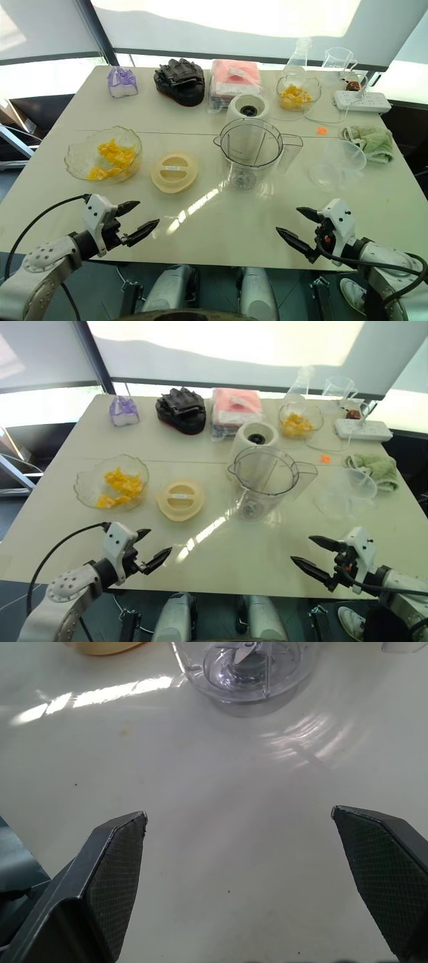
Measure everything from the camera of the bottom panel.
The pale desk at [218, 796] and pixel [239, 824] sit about 2.5 cm from each other.
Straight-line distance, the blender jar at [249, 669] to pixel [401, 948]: 21.9 cm.
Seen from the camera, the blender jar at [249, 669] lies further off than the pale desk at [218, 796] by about 4.6 cm.
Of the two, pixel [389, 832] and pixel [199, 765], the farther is pixel [199, 765].
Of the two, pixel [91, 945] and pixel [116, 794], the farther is pixel [116, 794].
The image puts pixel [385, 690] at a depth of 20.4 cm.
